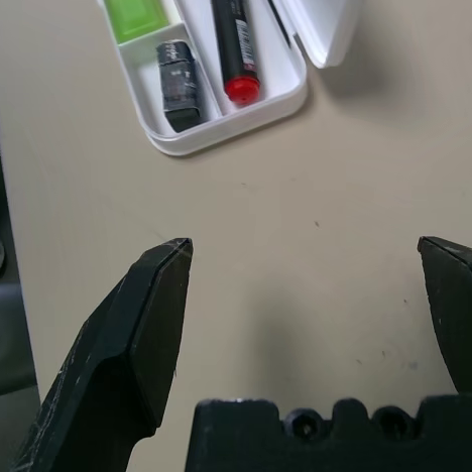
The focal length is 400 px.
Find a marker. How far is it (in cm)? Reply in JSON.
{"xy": [242, 84], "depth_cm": 19.3}
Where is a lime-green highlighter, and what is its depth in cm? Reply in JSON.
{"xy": [136, 13], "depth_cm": 20.8}
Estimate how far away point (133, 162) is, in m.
0.199
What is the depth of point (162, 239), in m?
0.188
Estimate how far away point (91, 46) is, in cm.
21.8
